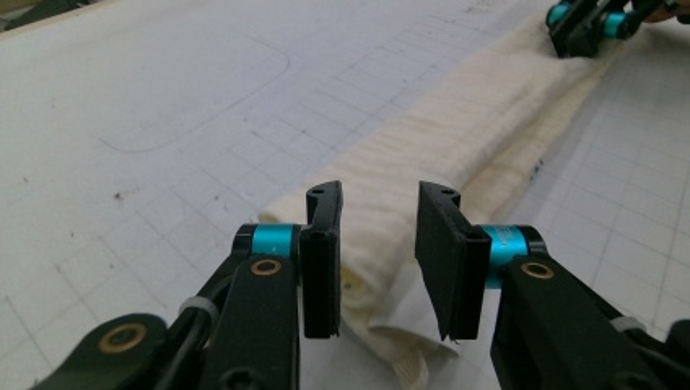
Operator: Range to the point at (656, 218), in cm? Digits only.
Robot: 17.5
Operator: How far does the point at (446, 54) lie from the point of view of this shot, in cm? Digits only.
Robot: 29.0
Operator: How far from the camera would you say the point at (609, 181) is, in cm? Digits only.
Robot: 19.2
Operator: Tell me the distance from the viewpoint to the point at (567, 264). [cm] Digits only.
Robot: 15.7
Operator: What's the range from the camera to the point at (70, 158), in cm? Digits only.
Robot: 20.1
